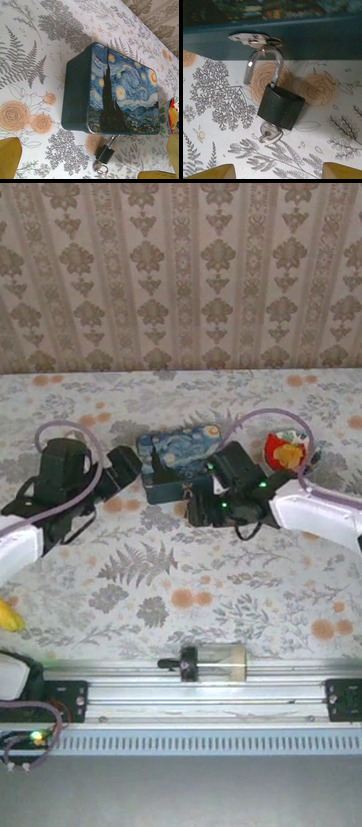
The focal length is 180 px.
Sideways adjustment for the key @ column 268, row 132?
About 0.8 cm left, I think.
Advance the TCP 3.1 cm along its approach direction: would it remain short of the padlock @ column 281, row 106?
Yes.
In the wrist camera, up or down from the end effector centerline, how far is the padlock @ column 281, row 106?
That's 1.4 cm up, gripper frame.
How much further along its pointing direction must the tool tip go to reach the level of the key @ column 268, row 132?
Roughly 6.4 cm.
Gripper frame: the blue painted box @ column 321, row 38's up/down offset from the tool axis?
6.4 cm up.
